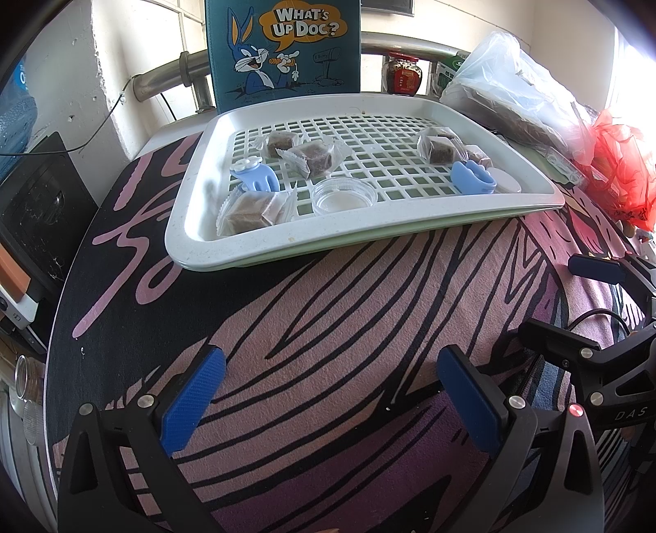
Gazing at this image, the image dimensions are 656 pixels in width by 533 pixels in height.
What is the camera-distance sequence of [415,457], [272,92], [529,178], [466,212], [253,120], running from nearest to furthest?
1. [415,457]
2. [466,212]
3. [529,178]
4. [253,120]
5. [272,92]

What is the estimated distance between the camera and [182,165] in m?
0.229

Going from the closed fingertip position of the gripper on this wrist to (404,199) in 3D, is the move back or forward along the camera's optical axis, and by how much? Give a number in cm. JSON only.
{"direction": "forward", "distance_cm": 3.3}

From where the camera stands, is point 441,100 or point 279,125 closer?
point 279,125

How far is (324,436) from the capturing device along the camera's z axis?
91 millimetres

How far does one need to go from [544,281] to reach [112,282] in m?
0.319

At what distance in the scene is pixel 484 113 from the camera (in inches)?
12.06

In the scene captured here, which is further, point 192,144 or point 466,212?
point 192,144

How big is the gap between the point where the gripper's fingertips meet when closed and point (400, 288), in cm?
4.8

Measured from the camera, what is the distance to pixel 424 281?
0.451 feet

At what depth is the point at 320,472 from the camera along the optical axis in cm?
8.0

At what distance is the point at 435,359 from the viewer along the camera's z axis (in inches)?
4.33

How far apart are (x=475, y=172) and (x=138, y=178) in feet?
1.172

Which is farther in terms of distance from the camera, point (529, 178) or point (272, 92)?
point (272, 92)

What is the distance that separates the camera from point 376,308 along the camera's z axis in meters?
0.128

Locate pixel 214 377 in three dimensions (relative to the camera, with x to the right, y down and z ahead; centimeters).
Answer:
(-4.9, 4.4, 9.4)

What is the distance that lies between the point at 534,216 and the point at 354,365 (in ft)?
0.726

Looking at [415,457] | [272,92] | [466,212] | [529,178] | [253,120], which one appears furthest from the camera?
[272,92]

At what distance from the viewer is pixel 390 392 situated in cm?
10.2

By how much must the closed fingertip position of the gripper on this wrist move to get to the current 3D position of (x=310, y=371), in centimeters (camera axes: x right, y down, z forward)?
(-0.8, 0.9, -2.2)

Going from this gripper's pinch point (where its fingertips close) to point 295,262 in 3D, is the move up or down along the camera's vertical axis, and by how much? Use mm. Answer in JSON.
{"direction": "up", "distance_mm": 42}

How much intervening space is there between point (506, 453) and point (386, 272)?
0.370 feet

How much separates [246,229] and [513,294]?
166 mm

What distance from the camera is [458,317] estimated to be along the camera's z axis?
0.404 feet

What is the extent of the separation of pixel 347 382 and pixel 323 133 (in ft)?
0.775

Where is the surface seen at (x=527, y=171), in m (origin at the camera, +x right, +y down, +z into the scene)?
(0.199, -0.105, 0.180)

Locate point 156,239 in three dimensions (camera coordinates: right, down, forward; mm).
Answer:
(-134, -27, 160)
